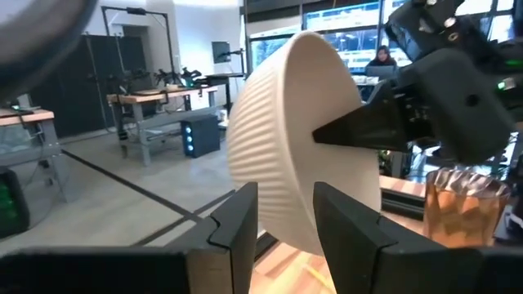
**Question:** Quick one: gripper-relative move to the cup at (466,195), all three components (centimeters)? Reply in plain English.
**Answer:** To touch the cup at (466,195), the robot must shift its gripper 23.7 cm to the right, 10.7 cm down and 18.6 cm forward.

